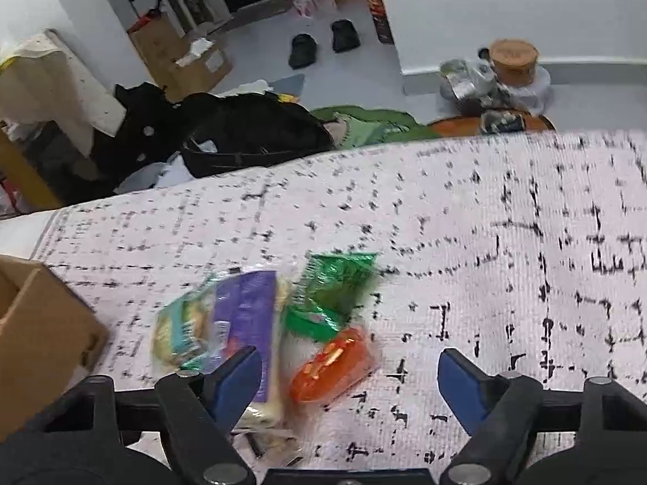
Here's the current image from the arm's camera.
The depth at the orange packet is 8.2 in.
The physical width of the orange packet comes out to 1.0 in.
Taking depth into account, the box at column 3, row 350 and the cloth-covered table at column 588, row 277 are 15.4 in apart.
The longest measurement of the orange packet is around 2.1 in.
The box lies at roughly 8.7 in from the camera.
